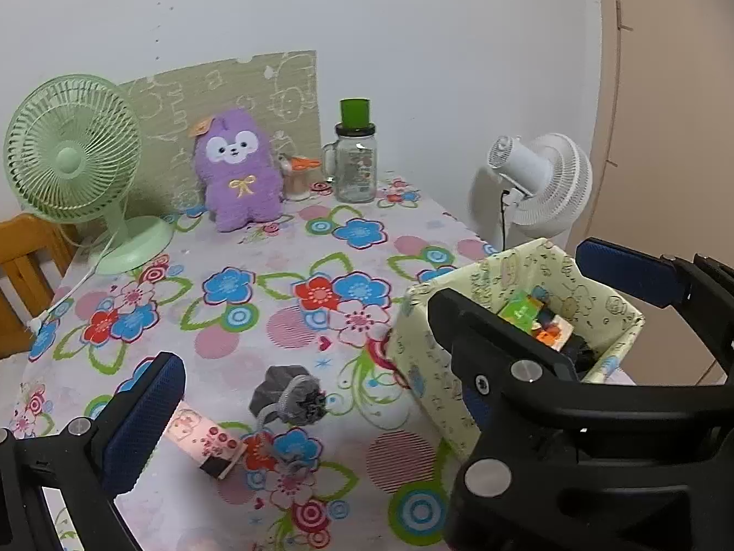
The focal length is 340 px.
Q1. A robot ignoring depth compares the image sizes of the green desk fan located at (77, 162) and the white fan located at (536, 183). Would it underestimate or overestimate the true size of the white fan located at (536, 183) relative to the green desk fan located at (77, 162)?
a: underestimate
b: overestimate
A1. a: underestimate

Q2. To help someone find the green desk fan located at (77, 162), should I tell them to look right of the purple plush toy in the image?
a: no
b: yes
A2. a: no

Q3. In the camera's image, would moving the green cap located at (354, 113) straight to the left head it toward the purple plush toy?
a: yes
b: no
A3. a: yes

